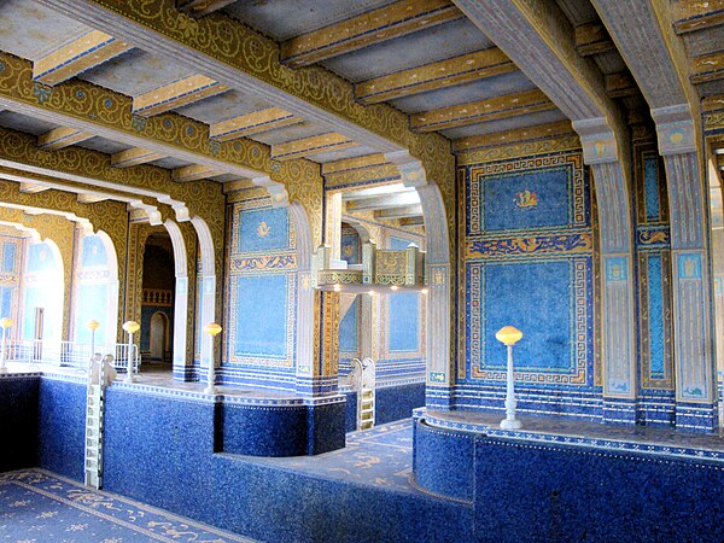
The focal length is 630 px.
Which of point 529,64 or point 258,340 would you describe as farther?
point 258,340

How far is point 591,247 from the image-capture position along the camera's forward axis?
580 cm

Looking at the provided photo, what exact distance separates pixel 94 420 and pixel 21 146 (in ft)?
12.0

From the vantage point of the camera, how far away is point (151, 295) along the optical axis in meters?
13.4

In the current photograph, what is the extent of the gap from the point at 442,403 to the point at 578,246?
203 cm

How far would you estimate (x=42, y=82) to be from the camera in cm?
500

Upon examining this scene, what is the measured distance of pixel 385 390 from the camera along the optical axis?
32.2ft

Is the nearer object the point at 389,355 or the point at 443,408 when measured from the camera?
the point at 443,408

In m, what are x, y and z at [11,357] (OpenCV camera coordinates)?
(-6.72, 1.65, 12.12)

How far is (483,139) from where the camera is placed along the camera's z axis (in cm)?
646

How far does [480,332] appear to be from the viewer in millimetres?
6340

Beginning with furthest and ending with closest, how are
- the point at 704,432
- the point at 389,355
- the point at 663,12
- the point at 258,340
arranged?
the point at 389,355 > the point at 258,340 > the point at 704,432 > the point at 663,12

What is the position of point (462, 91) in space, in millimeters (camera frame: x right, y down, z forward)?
(849, -1520, 5328)

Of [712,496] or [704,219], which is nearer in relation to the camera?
[712,496]

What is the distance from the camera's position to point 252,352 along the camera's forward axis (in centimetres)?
838

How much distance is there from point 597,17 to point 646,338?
9.12 ft

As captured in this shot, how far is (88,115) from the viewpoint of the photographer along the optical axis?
5367 millimetres

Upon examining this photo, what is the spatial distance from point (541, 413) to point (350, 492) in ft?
6.26

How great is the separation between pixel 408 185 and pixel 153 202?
13.4 feet

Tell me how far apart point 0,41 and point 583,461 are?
200 inches

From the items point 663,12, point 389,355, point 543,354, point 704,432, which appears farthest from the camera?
point 389,355

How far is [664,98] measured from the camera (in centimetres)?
423

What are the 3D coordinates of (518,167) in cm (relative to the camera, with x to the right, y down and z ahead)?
(154, -103, 625)
